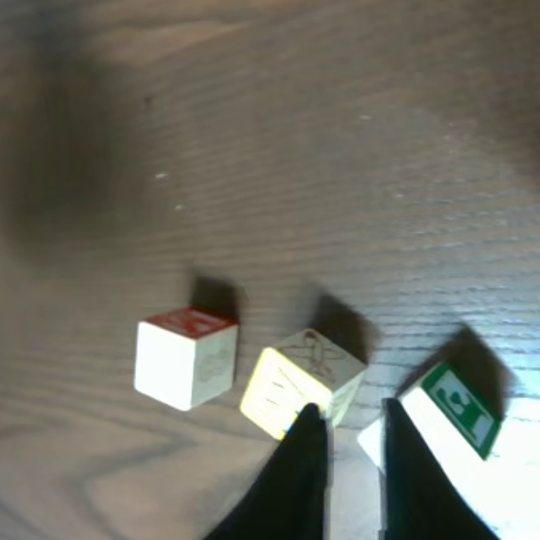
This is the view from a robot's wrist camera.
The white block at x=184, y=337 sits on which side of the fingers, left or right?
Left, I think.
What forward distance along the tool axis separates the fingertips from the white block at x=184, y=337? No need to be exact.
Something like 4 inches.
